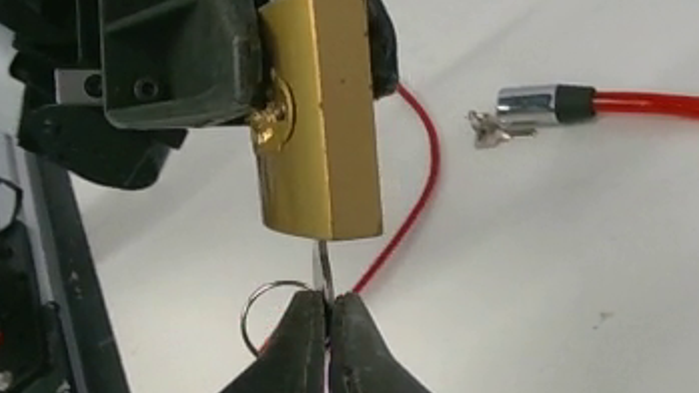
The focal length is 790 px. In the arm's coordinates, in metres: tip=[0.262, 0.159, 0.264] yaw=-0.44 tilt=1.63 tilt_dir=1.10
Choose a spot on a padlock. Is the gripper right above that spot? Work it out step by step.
Padlock: at (319, 141)
Going straight down, the gripper lands at: (332, 307)
Offset right in the image: about 0.016 m
Offset up in the image: about 0.001 m
Image right, in the arm's axes = (cos(yaw), sin(yaw)) = (cos(-0.44), sin(-0.44)) = (0.905, -0.426)
Image up, in the arm's axes = (-sin(yaw), cos(yaw)) = (0.426, 0.905)
Move = offset right * image right + offset up * image up = 0.016 * (0.905, -0.426) + 0.001 * (0.426, 0.905) = (0.015, -0.006) m
New position = tip + move = (0.262, 0.159) + (0.015, -0.006) = (0.277, 0.153) m
Length of the move = sqrt(0.015^2 + (-0.006)^2) = 0.016 m
Lined up (within 0.02 m)? 0.016 < 0.02, so yes
